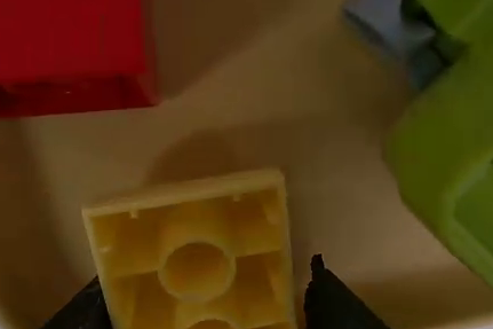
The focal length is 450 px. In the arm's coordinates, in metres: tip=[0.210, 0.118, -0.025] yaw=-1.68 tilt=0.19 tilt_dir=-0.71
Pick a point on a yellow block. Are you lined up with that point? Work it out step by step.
Yellow block: at (133, 312)
Going straight down, the gripper lands at: (212, 295)
Error right in the image: about -0.016 m
Error up in the image: about 0.006 m (measured parallel to the ground, though from here the point appears below the landing spot)
Image right, in the arm's axes = (cos(yaw), sin(yaw)) = (cos(-1.68), sin(-1.68)) = (-0.109, -0.994)
Image up, in the arm's axes = (-sin(yaw), cos(yaw)) = (0.994, -0.109)
Move = error right * image right + error up * image up = -0.016 * (-0.109, -0.994) + 0.006 * (0.994, -0.109) = (0.008, 0.015) m
Goal = tip + move = (0.210, 0.118) + (0.008, 0.015) = (0.218, 0.133) m
Distance to move = sqrt(0.008^2 + 0.015^2) = 0.017 m
Lined up (within 0.02 m)? 0.017 < 0.02, so yes
